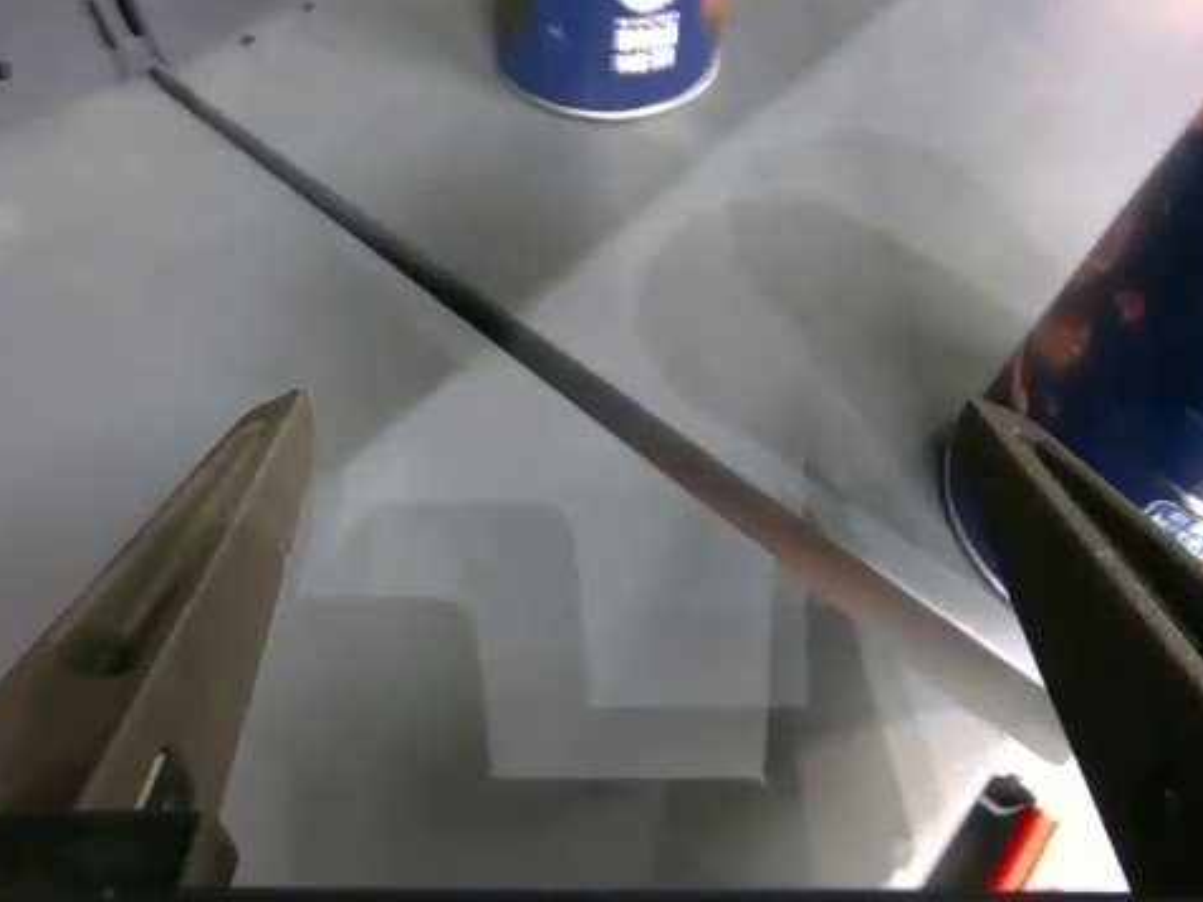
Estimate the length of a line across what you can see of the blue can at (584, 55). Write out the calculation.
Real size ~ 6.2 cm
Edge pixels: (499, 55), (716, 55)
Apparent size = 716 - 499 = 217 px
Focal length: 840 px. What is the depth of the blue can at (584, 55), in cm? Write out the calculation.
Depth = focal length * real size / apparent size = 840 * 6.2 / 217 = 24.0 cm
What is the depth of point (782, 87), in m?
0.253
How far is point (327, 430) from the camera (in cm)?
19.0
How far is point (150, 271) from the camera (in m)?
0.212
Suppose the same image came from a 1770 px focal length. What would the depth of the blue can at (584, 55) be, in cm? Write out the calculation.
Depth = focal length * real size / apparent size = 1770 * 6.2 / 217 = 50.6 cm
